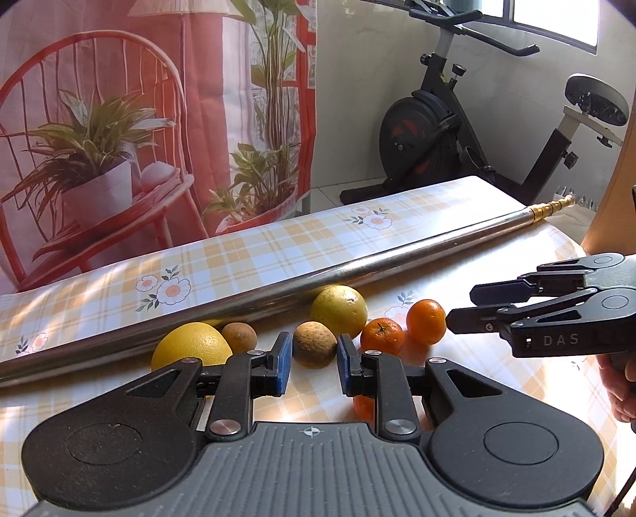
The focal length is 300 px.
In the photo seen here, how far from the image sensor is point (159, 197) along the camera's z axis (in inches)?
20.47

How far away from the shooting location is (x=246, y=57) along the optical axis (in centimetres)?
54.7

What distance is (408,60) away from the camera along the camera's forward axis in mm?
1153

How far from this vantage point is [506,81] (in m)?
0.840

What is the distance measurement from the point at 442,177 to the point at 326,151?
556 mm

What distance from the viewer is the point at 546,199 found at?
70.3 centimetres

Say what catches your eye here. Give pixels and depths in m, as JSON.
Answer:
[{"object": "yellow lemon", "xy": [192, 350], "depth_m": 0.181}, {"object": "smooth metal pole", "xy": [358, 267], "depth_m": 0.275}, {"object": "checked tablecloth", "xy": [277, 247], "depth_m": 0.344}, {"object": "small brown round fruit", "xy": [315, 344], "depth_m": 0.148}]

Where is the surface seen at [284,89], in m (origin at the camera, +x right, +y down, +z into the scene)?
(-0.075, -0.488, 0.701)

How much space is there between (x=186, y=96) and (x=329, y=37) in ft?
2.959

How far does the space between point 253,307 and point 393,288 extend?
140 millimetres

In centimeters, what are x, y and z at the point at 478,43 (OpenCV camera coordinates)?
(71.1, -96.6, 84.1)

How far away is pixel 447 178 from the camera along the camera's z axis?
1037 mm

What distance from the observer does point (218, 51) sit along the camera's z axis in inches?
18.68

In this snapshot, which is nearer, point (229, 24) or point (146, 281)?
point (146, 281)

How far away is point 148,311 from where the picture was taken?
10.34 inches

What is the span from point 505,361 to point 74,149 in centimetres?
62.1

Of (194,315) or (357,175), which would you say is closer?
(194,315)
